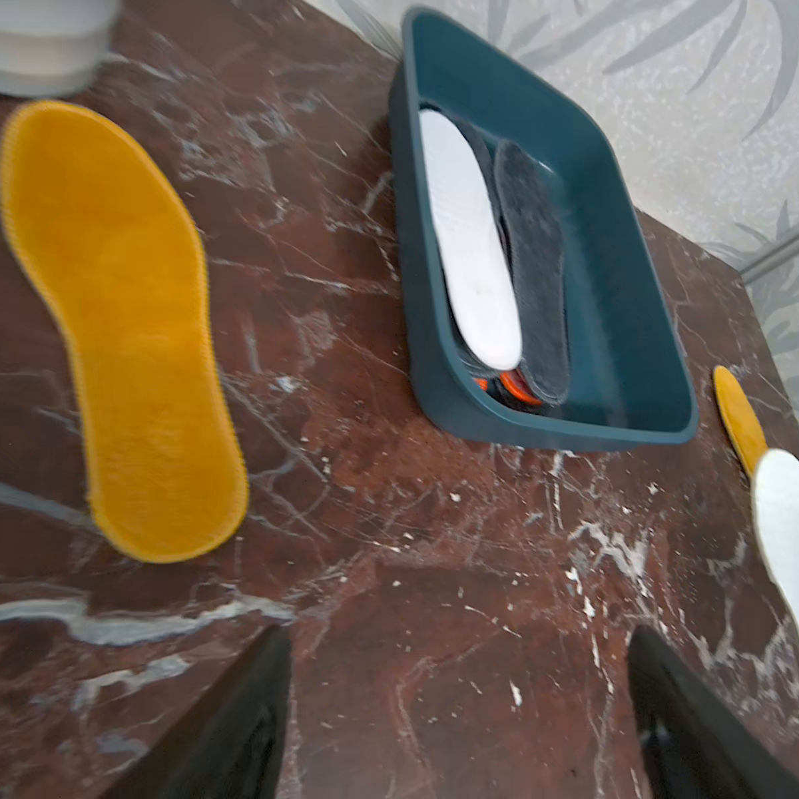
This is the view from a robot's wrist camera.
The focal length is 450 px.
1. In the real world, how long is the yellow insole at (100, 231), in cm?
24.0
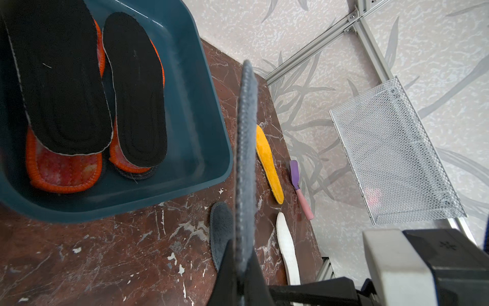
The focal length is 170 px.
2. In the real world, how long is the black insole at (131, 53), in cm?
23.1
